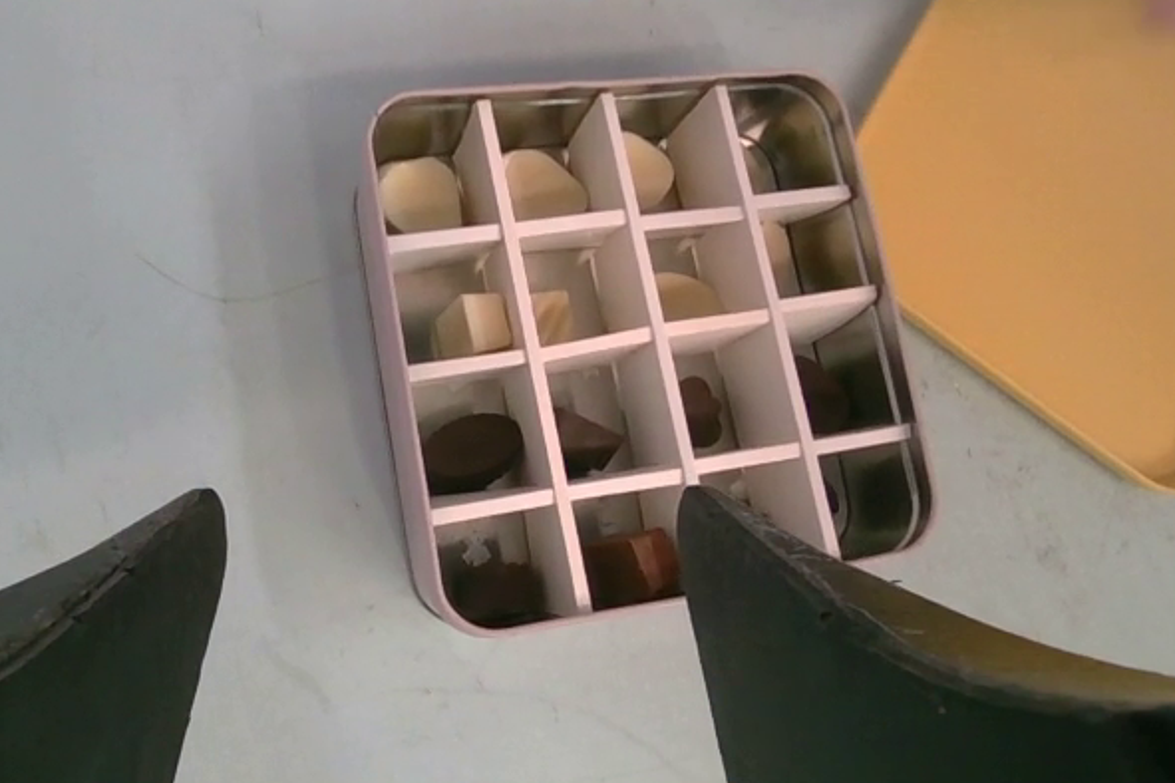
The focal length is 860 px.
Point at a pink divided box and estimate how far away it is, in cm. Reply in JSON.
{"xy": [758, 221], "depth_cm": 30.3}
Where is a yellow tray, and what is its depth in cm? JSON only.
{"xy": [1080, 136], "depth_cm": 40.4}
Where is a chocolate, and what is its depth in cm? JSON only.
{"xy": [472, 450], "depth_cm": 30.1}
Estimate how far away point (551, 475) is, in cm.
27.6
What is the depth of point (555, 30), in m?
0.364
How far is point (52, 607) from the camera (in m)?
0.092
